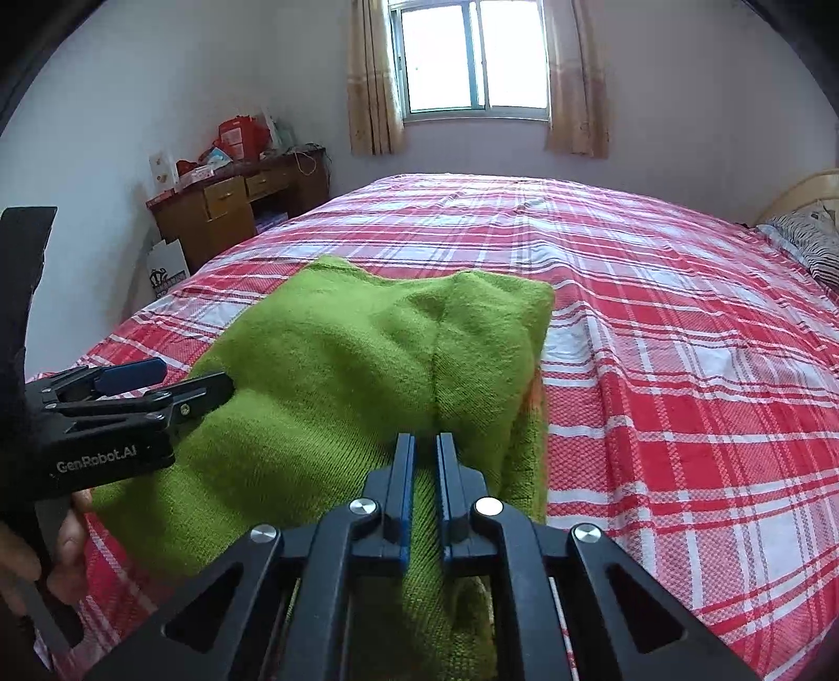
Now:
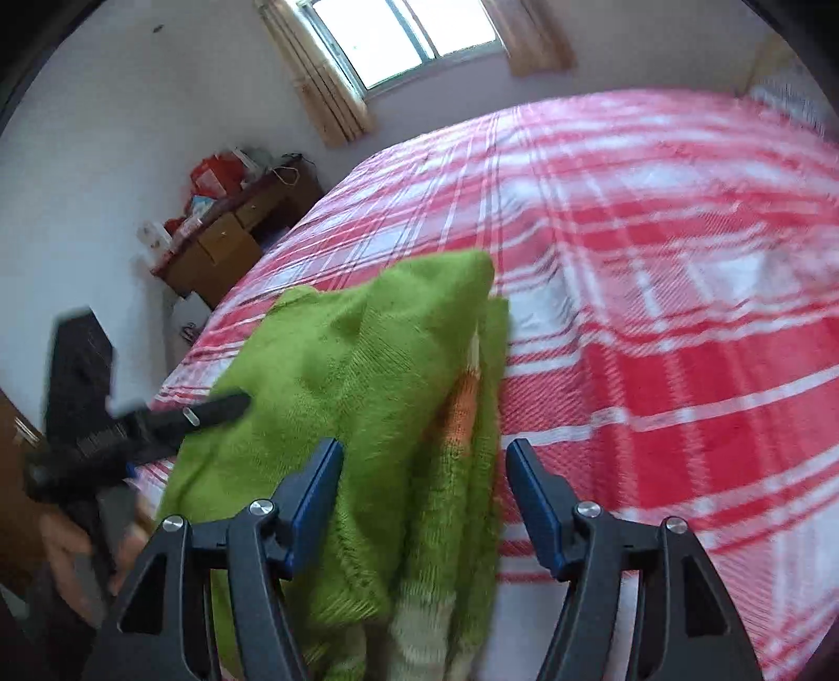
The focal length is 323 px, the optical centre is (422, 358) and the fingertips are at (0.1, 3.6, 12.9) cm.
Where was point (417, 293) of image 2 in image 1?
[503, 297]
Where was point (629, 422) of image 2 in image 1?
[634, 429]
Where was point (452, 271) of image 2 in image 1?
[532, 290]
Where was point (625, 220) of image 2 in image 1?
[632, 300]
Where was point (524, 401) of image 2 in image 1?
[552, 403]
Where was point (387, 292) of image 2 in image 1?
[473, 286]
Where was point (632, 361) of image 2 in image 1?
[633, 394]
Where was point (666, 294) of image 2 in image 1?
[657, 358]
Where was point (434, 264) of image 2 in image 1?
[512, 281]
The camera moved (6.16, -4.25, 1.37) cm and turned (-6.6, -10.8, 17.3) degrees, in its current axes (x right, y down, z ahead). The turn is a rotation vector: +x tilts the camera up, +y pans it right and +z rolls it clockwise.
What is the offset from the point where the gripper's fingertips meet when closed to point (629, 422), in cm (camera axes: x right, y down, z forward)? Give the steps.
In image 1: (634, 429)
Lens distortion: too large to triangulate
Depth by eye ≈ 11.4 cm
Right of the camera ≈ 8.8 cm
Down from the camera ≈ 2.7 cm
Offset = (right, down, depth) − fingertips = (8.8, 2.7, 11.4) − (0.1, 3.6, 12.9) = (8.7, -0.9, -1.5) cm
Between the fingers? no
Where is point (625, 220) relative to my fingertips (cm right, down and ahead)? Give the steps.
In image 1: (632, 300)
Lens distortion: significant, but it mostly cancels in the depth
Without the rotation = (632, 300) rotated by (6.6, 10.8, -17.3) degrees = (703, 165)
Shift in x = 703 − 625 = 78 px
Pixels from centre = 703 − 422 = 281 px
Depth = (focal length × move right − pixels from centre × move ahead) ÷ shift = (323 × 6.16 − 281 × 1.37) ÷ 78 = (1989.68 − 384.97) ÷ 78 = 1604.71 ÷ 78 = 20.6 cm
Right of the camera ≈ 16.6 cm
Down from the camera ≈ -11.3 cm
Offset = (right, down, depth) − fingertips = (16.6, -11.3, 20.6) − (0.1, 3.6, 12.9) = (16.5, -14.9, 7.7) cm
Between the fingers? no
